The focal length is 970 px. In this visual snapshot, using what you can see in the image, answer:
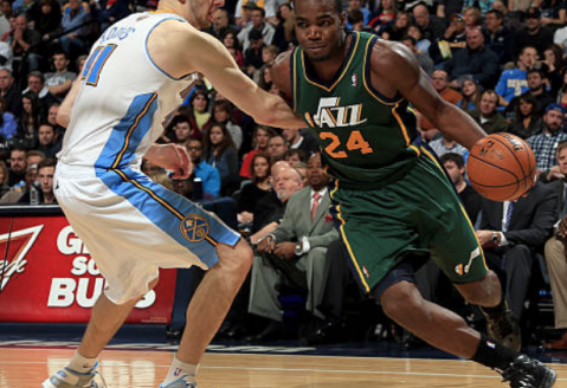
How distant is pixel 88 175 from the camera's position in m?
3.84

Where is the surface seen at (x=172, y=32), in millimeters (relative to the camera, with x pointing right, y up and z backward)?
(-440, 639, -3827)

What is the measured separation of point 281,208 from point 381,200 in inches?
176

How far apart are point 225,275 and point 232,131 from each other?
750cm

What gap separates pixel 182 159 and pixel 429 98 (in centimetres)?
108

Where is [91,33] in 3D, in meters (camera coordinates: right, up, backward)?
(-3.07, 2.57, -15.51)

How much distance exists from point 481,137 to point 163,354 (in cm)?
348

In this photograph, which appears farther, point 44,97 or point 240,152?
point 44,97

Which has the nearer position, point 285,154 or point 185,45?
point 185,45

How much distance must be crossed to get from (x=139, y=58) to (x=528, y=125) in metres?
6.53

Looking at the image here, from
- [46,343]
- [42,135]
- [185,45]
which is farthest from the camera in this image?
[42,135]

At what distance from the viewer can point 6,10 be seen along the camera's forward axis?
1684 centimetres

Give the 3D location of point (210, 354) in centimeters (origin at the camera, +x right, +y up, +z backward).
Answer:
(-52, -113, -686)

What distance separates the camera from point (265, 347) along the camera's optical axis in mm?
7315

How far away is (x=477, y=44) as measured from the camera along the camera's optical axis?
11.5m

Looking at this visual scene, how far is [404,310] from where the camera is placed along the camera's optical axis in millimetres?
3932

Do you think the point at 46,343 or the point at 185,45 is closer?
the point at 185,45

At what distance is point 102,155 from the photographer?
12.6 ft

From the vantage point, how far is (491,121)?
9.58m

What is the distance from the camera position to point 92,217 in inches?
150

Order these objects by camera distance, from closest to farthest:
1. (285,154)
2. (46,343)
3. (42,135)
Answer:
1. (46,343)
2. (285,154)
3. (42,135)

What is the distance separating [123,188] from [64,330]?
4979 millimetres

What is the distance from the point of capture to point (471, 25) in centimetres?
1162
